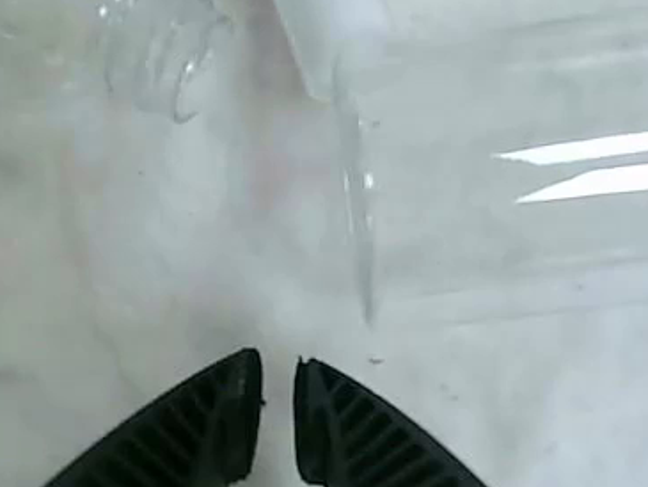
Point [373, 256] has a depth from the camera of 146mm.
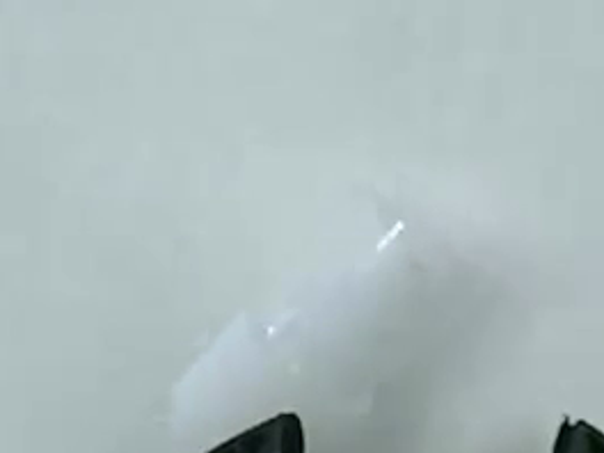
Point [117, 289] has a depth from the camera of 189mm.
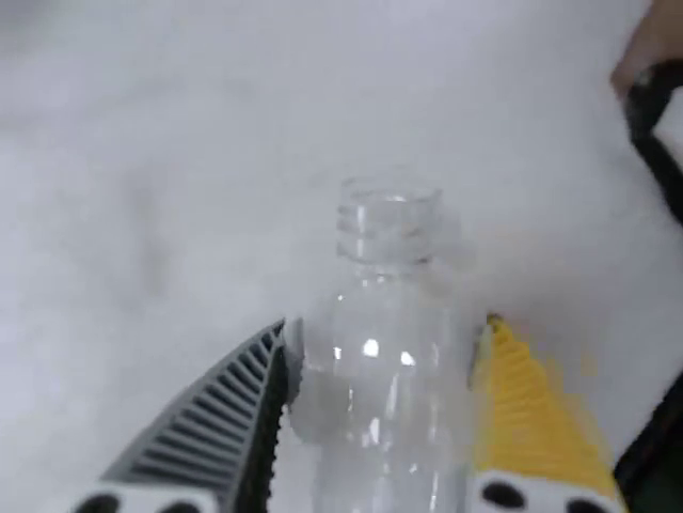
Point [18, 25] has a depth from the camera of 101mm.
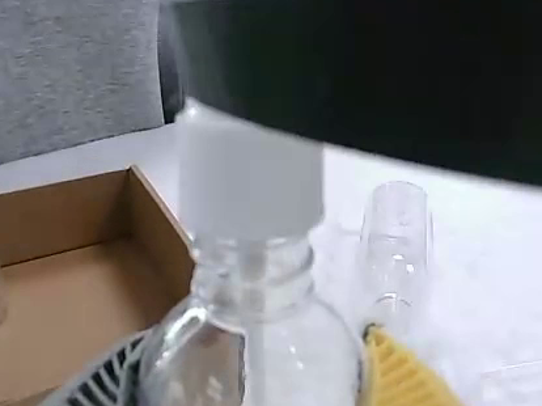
Point [122, 3] has a depth from the camera of 529mm.
